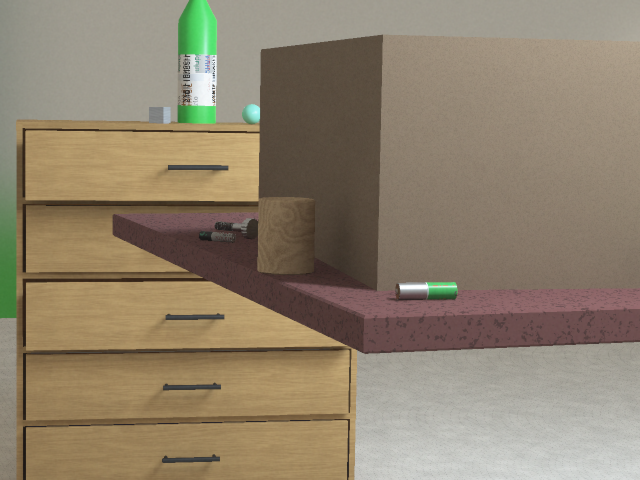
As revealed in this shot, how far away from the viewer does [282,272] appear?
1.41 m

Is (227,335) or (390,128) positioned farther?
(227,335)

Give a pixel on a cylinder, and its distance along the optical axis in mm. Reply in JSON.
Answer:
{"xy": [286, 235], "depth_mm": 1407}

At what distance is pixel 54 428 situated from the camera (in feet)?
10.98

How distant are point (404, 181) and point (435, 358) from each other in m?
3.95

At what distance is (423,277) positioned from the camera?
4.340 ft

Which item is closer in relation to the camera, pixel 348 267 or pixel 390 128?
pixel 390 128

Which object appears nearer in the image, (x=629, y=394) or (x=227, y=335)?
(x=227, y=335)

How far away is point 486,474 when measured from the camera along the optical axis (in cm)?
365.3

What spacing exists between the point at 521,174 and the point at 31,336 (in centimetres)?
211.3

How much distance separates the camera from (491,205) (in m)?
1.33

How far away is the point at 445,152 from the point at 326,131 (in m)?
0.22

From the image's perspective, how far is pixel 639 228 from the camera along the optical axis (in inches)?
53.58

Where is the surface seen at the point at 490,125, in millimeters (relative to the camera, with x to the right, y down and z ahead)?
(148, -100, 1322)

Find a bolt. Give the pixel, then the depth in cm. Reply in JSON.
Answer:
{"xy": [244, 229], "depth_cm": 173.0}

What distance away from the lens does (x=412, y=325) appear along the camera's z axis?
1183 millimetres

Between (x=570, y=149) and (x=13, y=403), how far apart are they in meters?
3.26

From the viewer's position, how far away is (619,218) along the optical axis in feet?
4.45

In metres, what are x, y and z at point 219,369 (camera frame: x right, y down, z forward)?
(-0.225, 0.290, 3.401)
